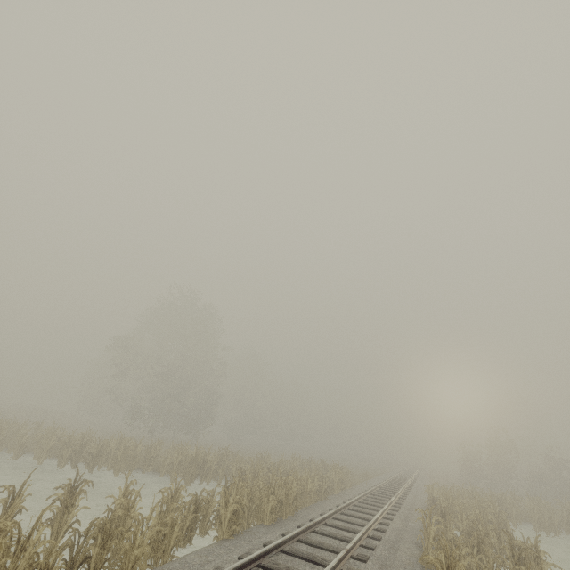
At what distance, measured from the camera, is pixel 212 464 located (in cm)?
1792

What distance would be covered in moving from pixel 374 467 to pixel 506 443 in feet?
61.9

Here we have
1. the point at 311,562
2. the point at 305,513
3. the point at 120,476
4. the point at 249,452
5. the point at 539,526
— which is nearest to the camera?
the point at 311,562

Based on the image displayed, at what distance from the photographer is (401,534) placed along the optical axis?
11.0 meters

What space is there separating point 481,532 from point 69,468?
21.0 m

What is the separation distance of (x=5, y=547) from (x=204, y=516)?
6.31 m

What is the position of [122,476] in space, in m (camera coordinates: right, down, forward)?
(-9.53, 11.20, 16.70)

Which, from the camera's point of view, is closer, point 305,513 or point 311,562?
point 311,562

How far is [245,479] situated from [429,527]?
25.8ft

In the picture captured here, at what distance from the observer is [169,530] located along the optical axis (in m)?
7.54

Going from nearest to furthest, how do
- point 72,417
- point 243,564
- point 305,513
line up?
point 243,564, point 305,513, point 72,417

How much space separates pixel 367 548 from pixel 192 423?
3231 centimetres

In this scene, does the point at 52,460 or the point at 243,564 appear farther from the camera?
the point at 52,460

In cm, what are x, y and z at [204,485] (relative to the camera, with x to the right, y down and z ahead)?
(-491, 1222, 1734)

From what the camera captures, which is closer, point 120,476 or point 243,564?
point 243,564
